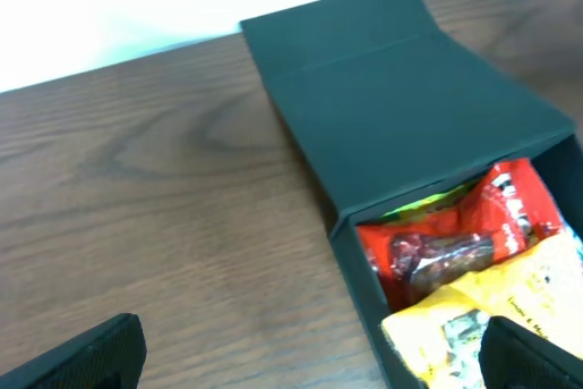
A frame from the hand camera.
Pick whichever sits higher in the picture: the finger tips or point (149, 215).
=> Point (149, 215) is higher in the picture.
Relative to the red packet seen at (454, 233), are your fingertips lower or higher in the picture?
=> In the picture, the fingertips appear lower than the red packet seen at (454, 233).
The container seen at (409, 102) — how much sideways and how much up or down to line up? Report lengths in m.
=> That's 0.086 metres to the right and 0.012 metres up.
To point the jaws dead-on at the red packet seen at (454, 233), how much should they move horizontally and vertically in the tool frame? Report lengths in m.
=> Aligning the claw with the red packet seen at (454, 233) in the gripper frame takes 0.112 metres to the right and 0.072 metres down.
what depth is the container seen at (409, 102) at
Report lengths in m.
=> Close to 0.318 metres.
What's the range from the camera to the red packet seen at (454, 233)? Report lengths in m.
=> Roughly 0.283 metres.
